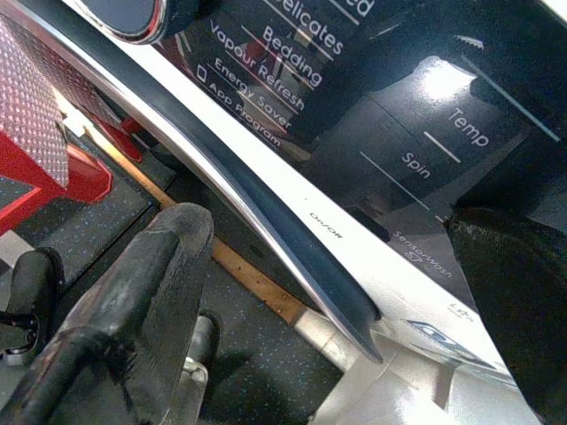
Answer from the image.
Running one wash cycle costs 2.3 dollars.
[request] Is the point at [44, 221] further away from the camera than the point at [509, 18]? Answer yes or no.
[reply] yes
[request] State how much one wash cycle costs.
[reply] One wash cycle costs 2.3 dollars.
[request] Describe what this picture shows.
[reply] A tilted close-up of a washing machine's black and white control panel, with black gripper fingers in front and a dark speckled floor and red objects beyond.
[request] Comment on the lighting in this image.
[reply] Bright glare on the glossy panel
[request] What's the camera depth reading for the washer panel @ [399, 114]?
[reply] I'd estimate 8.8 cm.
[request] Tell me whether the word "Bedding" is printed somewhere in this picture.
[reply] Yes, it is.
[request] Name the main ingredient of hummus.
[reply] Chickpeas
